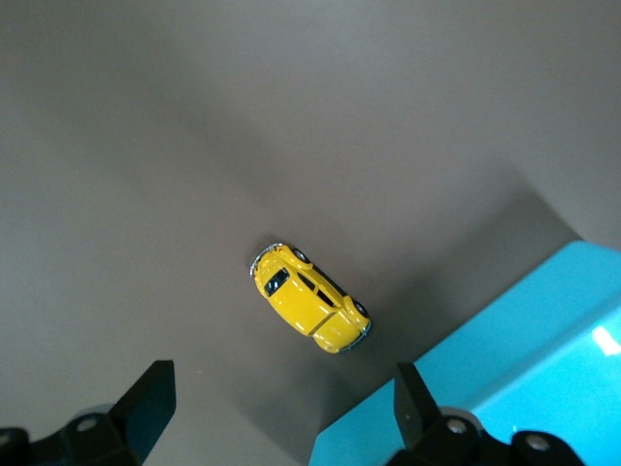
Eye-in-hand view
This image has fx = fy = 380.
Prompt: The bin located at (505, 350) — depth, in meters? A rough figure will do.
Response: 0.25 m

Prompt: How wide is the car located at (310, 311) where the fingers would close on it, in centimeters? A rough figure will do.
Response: 5 cm

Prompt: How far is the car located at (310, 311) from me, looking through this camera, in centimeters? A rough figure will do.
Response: 31 cm

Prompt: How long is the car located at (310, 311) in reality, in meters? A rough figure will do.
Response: 0.12 m

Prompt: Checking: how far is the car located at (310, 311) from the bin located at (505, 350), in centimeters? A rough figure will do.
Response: 14 cm

